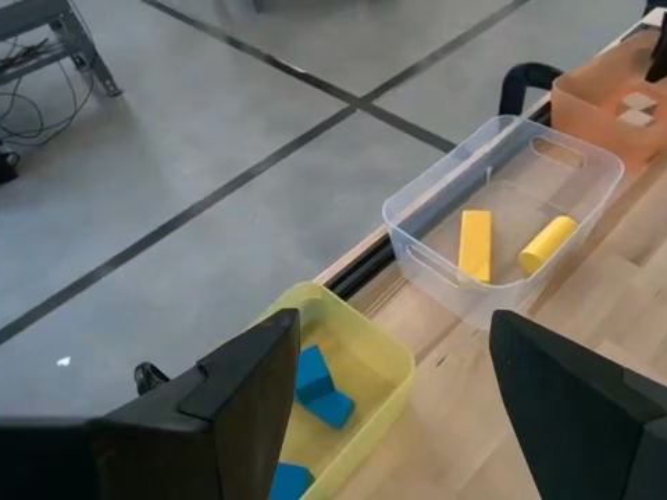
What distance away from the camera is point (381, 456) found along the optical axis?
1.111 feet

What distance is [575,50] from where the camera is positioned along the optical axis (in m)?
2.196

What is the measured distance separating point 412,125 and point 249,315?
1.123m

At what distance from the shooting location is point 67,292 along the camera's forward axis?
66.48 inches

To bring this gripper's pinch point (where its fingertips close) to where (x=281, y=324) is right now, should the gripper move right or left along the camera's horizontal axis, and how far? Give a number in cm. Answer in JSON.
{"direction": "left", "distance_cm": 2.8}

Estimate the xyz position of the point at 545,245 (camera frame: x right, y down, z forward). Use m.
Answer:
(0.197, -0.004, 0.405)

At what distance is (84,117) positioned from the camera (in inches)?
99.31

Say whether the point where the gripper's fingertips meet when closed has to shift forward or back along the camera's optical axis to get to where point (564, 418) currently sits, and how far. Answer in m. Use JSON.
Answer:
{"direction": "back", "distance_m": 0.034}

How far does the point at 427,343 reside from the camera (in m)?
0.392

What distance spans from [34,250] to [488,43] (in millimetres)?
2367

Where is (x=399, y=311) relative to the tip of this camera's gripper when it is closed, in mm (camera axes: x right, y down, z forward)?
(45, 38, 311)

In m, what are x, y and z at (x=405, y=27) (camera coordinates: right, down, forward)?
(0.431, -1.332, 2.666)

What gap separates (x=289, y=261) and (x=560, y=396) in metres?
1.536

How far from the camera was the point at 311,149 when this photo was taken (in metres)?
2.009

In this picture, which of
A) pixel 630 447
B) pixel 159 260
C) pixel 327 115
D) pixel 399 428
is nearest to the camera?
pixel 630 447

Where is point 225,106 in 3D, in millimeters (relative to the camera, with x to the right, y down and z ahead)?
(-553, -746, 2378)

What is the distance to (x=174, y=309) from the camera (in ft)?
5.075

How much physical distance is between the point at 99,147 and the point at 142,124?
0.788ft

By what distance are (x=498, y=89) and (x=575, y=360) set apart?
2.277 m

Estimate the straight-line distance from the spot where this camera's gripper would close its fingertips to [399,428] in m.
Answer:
0.271

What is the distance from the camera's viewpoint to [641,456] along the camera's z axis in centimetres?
5.8

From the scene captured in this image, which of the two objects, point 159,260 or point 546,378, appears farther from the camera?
point 159,260

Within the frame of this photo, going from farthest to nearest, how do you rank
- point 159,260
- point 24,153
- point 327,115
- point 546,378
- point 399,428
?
point 24,153, point 327,115, point 159,260, point 399,428, point 546,378

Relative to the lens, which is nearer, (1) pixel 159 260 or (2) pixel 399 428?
(2) pixel 399 428

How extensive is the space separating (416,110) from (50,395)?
1.787 m

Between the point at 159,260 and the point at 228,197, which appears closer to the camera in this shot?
the point at 159,260

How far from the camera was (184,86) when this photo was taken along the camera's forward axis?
259.3 cm
